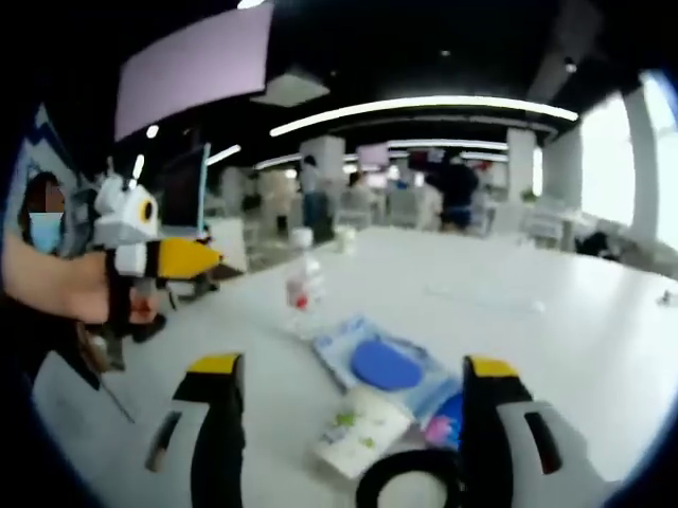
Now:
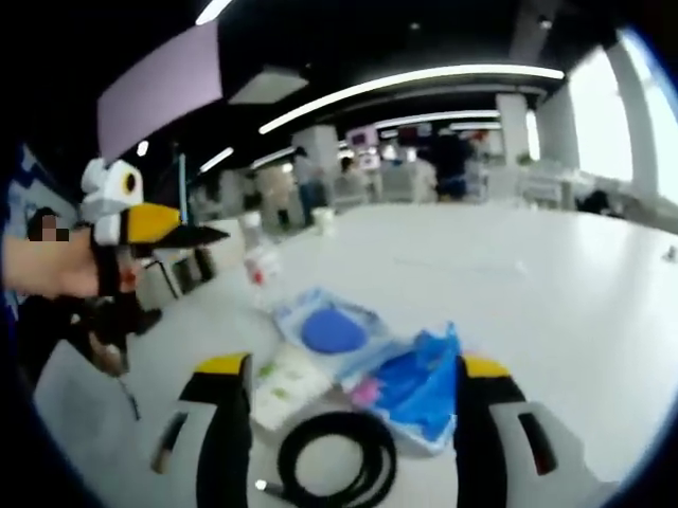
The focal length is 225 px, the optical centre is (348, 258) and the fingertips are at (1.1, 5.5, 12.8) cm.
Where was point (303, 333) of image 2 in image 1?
[353, 366]
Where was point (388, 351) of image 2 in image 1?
[448, 389]
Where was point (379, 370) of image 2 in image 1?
[444, 408]
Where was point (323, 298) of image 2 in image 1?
[367, 329]
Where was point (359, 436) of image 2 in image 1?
[439, 473]
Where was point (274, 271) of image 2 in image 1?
[319, 296]
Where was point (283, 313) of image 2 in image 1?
[323, 342]
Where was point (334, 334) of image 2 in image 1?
[389, 370]
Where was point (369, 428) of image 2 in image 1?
[446, 463]
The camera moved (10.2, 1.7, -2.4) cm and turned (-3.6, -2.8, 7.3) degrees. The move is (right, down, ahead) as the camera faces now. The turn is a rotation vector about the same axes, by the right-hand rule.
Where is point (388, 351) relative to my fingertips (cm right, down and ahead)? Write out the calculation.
Same point in image 1: (448, 389)
Lens distortion: too large to triangulate
Estimated depth ≈ 24.4 cm
Right of the camera ≈ 4.6 cm
Down from the camera ≈ 10.9 cm
Offset = (right, down, depth) - fingertips = (4.6, 10.9, 24.4) - (1.1, 5.5, 12.8) = (3.5, 5.4, 11.6) cm
Between the fingers? no
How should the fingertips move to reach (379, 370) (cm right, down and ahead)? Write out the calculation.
Same point in image 1: (444, 408)
Lens distortion: too large to triangulate
Estimated depth ≈ 22.3 cm
Right of the camera ≈ 3.4 cm
Down from the camera ≈ 12.3 cm
Offset = (right, down, depth) - fingertips = (3.4, 12.3, 22.3) - (1.1, 5.5, 12.8) = (2.3, 6.8, 9.5) cm
Between the fingers? no
